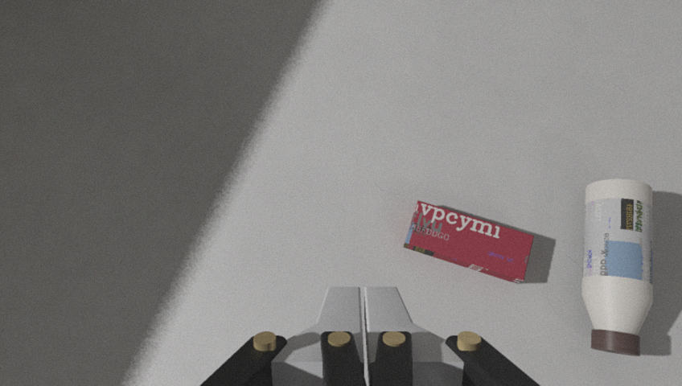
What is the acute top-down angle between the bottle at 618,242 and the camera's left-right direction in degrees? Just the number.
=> 79
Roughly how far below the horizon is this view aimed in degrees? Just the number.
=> 72
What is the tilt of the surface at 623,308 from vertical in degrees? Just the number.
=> 67
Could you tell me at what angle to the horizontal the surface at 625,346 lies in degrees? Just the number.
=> 1
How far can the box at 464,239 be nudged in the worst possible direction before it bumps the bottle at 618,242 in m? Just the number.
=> 0.038
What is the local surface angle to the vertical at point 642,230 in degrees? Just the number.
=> 71
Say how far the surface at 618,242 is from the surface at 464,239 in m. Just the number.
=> 0.106
